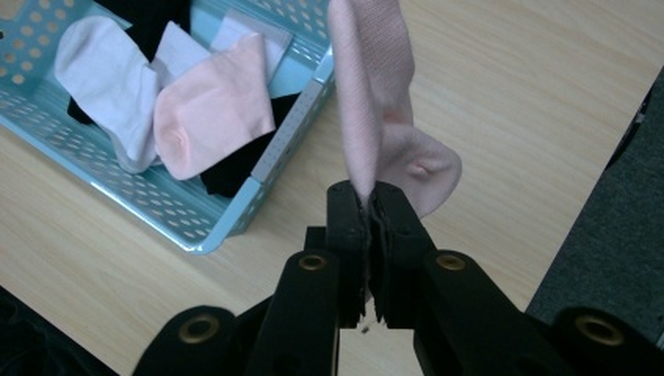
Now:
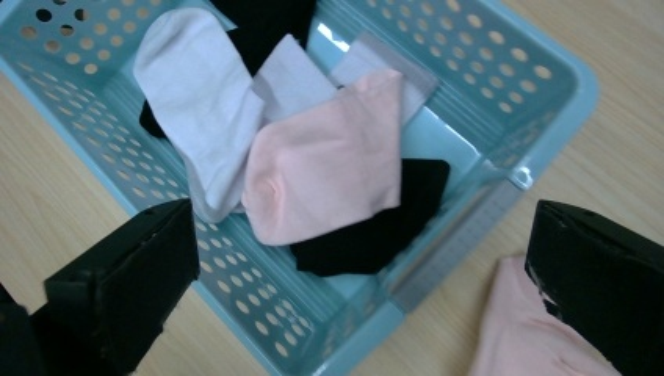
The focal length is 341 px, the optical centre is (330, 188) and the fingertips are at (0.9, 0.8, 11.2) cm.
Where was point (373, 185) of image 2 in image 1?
[248, 117]
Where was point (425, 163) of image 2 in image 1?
[291, 96]
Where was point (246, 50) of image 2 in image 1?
[141, 41]
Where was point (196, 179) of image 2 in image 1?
[119, 144]
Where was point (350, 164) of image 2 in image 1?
[227, 104]
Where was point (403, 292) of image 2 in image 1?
[256, 168]
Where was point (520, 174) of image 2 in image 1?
[319, 73]
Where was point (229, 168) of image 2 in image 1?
[141, 128]
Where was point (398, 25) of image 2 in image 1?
out of view
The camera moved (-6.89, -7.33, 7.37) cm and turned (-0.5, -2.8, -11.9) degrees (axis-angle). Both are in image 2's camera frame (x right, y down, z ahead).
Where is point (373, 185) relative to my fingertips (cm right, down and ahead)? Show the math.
Match in image 1: (248, 117)
Lens distortion: small
Corrected for the turn = (248, 117) rotated by (0.5, 2.8, 11.9) degrees = (282, 101)
Parallax in x = 282 − 373 = -91 px
Pixels from centre = 282 − 330 = -48 px
Depth = (focal length × move right − pixels from centre × move ahead) ÷ parallax = (341 × (-6.89) − (-48) × 7.37) ÷ (-91) = (-2349.49 − (-353.76)) ÷ (-91) = -1995.73 ÷ (-91) = 21.9 cm
Right of the camera = (x − centre x) × depth ÷ focal length = (373 − 330) × 21.9 ÷ 341 = 2.8 cm
Down from the camera = (y − centre y) × depth ÷ focal length = (185 − 188) × 21.9 ÷ 341 = -0.2 cm
Offset = (right, down, depth) − fingertips = (2.8, -0.2, 21.9) − (0.9, 0.8, 11.2) = (1.9, -1.0, 10.7) cm
If I closed now, would that point be between the fingertips? no
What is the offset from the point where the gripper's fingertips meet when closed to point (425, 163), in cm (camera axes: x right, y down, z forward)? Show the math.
Match in image 1: (291, 96)
Lens distortion: small
Corrected for the turn = (291, 96) rotated by (0.5, 2.8, 11.9) degrees = (328, 89)
Parallax in x = 328 − 425 = -97 px
Pixels from centre = 328 − 330 = -2 px
Depth = (focal length × move right − pixels from centre × move ahead) ÷ parallax = (341 × (-6.89) − (-2) × 7.37) ÷ (-97) = (-2349.49 − (-14.74)) ÷ (-97) = -2334.75 ÷ (-97) = 24.1 cm
Right of the camera = (x − centre x) × depth ÷ focal length = (425 − 330) × 24.1 ÷ 341 = 6.7 cm
Down from the camera = (y − centre y) × depth ÷ focal length = (163 − 188) × 24.1 ÷ 341 = -1.8 cm
Offset = (right, down, depth) − fingertips = (6.7, -1.8, 24.1) − (0.9, 0.8, 11.2) = (5.8, -2.6, 12.9) cm
If I closed now, would that point be between the fingertips? no
